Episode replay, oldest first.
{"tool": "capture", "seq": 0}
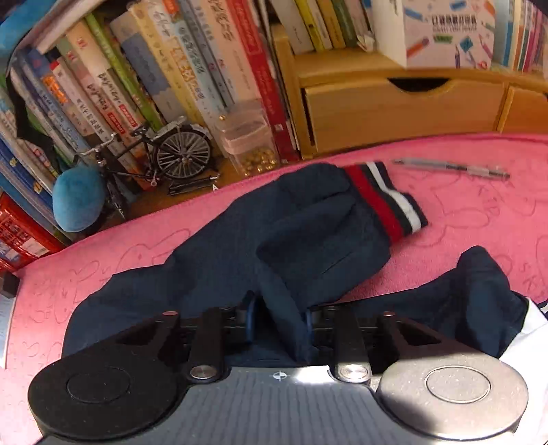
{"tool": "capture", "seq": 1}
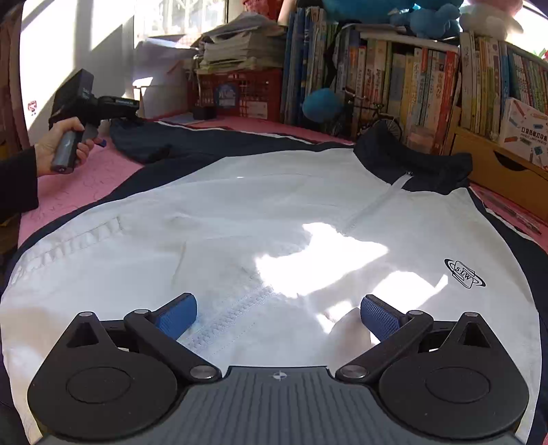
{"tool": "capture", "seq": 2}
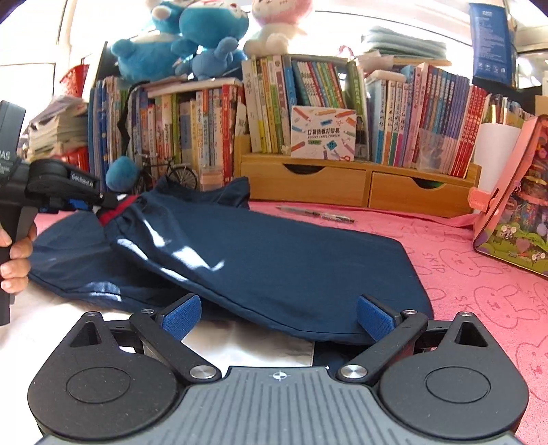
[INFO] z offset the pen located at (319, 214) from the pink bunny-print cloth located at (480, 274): 6.3 inches
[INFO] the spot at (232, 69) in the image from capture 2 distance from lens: 17.7 inches
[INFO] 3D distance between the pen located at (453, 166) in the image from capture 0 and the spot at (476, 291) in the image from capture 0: 6.0 inches
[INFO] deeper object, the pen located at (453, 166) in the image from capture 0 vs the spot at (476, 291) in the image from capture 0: the pen located at (453, 166) in the image from capture 0
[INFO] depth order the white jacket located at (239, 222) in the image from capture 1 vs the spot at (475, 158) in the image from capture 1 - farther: the spot at (475, 158) in the image from capture 1
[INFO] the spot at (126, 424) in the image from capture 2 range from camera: 1.3 inches
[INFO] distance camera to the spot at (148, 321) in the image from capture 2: 3.1 inches
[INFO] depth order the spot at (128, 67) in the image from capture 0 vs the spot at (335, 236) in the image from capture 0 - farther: the spot at (128, 67) in the image from capture 0
